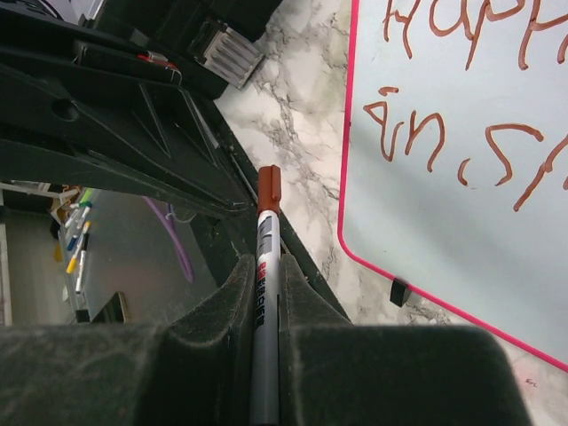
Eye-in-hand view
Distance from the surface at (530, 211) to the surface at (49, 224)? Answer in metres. It comes to 3.286 m.
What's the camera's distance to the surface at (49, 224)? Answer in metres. Roughly 2.775 m.
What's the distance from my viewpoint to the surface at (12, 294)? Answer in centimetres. Looks like 229.2 cm.
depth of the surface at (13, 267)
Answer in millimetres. Maybe 2398 mm.
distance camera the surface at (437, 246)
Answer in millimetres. About 279 mm.
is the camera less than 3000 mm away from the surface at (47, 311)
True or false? True
